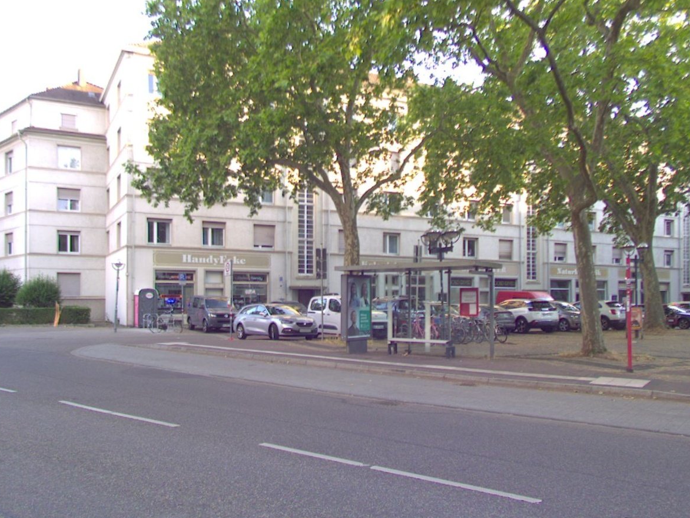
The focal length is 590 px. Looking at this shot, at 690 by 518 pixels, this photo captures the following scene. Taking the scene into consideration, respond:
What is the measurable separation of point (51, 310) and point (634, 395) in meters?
33.6

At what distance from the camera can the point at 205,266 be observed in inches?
1459

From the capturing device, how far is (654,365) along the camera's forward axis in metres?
14.0

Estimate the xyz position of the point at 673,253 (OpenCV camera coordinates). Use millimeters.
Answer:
(32565, -445, 61876)

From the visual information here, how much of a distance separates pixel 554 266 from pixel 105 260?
37.6 m

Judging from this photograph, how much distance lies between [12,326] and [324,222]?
69.4ft

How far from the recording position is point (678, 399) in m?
10.5

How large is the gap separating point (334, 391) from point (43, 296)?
29666 millimetres

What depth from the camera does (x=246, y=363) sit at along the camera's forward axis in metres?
15.9

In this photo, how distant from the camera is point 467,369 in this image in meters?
13.7

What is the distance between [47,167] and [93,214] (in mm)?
4427

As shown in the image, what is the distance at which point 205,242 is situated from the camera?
37.8m

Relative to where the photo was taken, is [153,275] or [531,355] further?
[153,275]

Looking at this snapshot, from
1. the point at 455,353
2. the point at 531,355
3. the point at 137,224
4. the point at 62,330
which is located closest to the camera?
the point at 455,353

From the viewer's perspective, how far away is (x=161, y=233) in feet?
139

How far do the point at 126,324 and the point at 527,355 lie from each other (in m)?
25.1

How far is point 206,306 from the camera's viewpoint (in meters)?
32.3

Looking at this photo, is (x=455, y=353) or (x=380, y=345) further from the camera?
(x=380, y=345)

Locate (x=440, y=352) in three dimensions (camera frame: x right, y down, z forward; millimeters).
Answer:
(2895, 2789, 18145)

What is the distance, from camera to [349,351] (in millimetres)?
16805

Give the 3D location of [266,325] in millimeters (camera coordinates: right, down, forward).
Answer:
(-3063, 2494, 22486)

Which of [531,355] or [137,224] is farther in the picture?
[137,224]

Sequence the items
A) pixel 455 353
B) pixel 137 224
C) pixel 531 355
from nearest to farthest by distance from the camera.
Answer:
pixel 455 353 → pixel 531 355 → pixel 137 224
